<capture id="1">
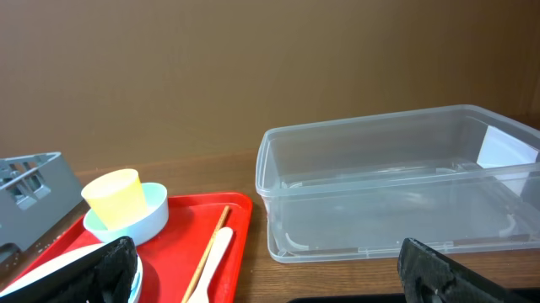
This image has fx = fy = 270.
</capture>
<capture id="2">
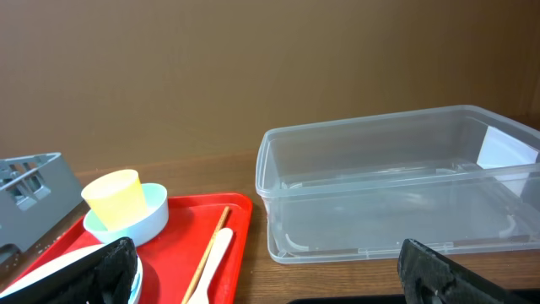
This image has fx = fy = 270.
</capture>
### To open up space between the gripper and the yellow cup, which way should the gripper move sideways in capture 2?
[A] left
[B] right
[B]

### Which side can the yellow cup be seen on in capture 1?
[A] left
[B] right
[A]

